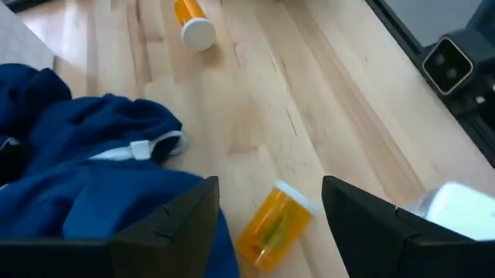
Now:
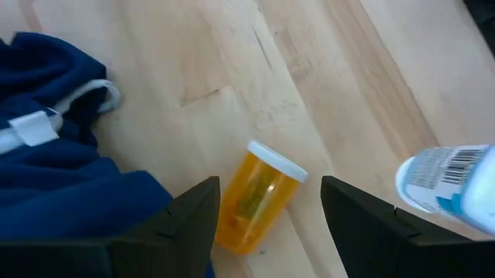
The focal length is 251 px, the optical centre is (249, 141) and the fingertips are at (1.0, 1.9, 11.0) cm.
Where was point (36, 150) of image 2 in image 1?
[138, 162]
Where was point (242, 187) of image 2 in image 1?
[266, 218]
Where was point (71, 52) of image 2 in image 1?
[164, 111]
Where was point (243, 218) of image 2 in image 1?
[263, 246]
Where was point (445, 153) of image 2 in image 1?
[423, 195]
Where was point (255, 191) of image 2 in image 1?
[275, 223]
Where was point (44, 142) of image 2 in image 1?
[142, 159]
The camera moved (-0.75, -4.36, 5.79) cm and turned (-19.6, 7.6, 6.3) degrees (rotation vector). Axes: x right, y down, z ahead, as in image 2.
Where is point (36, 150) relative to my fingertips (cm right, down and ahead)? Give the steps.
Match in image 1: (138, 162)
Lens distortion: small
With the camera's turn undone = (138, 162) rotated by (19.6, -7.6, -6.3) degrees = (90, 89)
Shift in y = 89 − 150 = -61 px
Pixels from centre = 89 − 141 = -52 px
Depth = (focal length × move down − pixels from centre × move ahead) / shift = (251 × (-4.36) − (-52) × 5.79) / (-61) = (-1094.36 − (-301.08)) / (-61) = -793.28 / (-61) = 13.0 cm
Right of the camera ≈ -11.2 cm
Down from the camera ≈ 0.5 cm
Offset = (right, down, depth) − fingertips = (-11.2, 0.5, 13.0) − (1.0, 1.9, 11.0) = (-12.2, -1.4, 2.0) cm
Is that point where the fingertips would close? no
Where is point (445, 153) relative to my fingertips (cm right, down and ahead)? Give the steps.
Match in image 1: (423, 195)
Lens distortion: small
With the camera's turn undone = (423, 195) rotated by (19.6, -7.6, -6.3) degrees = (377, 91)
Shift in x = 377 − 445 = -68 px
Pixels from centre = 377 − 249 = 128 px
Depth = (focal length × move right − pixels from centre × move ahead) / shift = (251 × (-0.75) − 128 × 5.79) / (-68) = (-188.25 − 741.12) / (-68) = -929.37 / (-68) = 13.7 cm
Right of the camera ≈ 10.9 cm
Down from the camera ≈ 0.7 cm
Offset = (right, down, depth) − fingertips = (10.9, 0.7, 13.7) − (1.0, 1.9, 11.0) = (9.9, -1.2, 2.7) cm
Is that point where the fingertips would close? no
